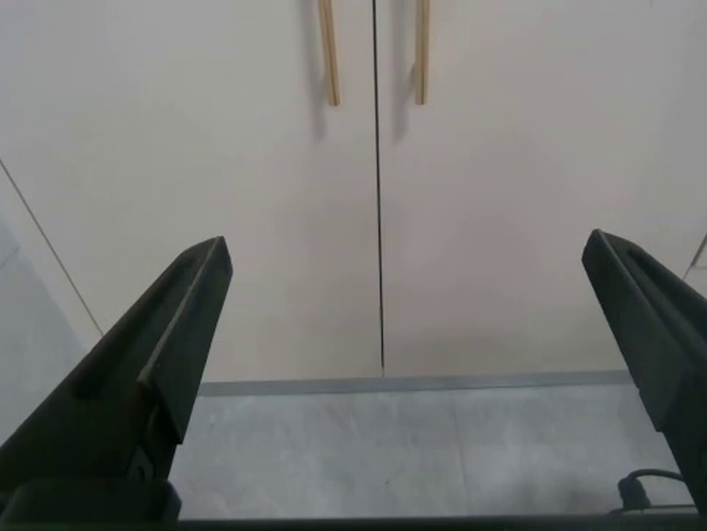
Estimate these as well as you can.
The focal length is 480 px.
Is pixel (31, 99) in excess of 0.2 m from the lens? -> Yes.
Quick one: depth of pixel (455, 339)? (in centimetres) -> 66.4
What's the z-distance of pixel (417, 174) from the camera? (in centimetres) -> 49.5
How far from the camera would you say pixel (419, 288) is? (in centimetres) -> 59.9
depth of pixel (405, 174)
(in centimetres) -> 49.5
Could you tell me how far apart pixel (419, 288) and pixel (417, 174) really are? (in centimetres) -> 16.3
